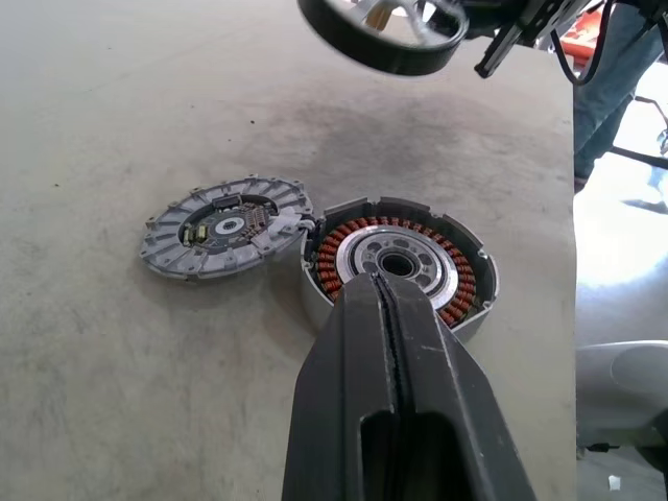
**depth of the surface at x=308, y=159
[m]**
0.289 m

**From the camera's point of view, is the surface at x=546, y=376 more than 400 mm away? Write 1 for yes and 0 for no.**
0

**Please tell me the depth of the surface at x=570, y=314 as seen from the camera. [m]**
0.210 m

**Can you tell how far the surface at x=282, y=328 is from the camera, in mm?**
186 mm

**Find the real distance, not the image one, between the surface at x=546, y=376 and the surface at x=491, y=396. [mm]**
143 mm

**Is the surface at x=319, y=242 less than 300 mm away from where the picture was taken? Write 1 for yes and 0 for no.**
1

